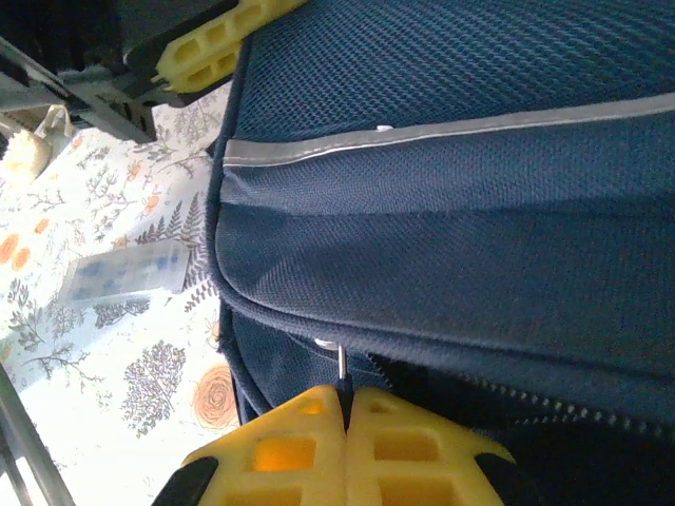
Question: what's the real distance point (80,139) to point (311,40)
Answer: 0.452 m

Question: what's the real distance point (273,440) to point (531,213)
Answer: 0.073 m

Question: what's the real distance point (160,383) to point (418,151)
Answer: 0.249 m

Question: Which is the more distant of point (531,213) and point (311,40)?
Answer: point (311,40)

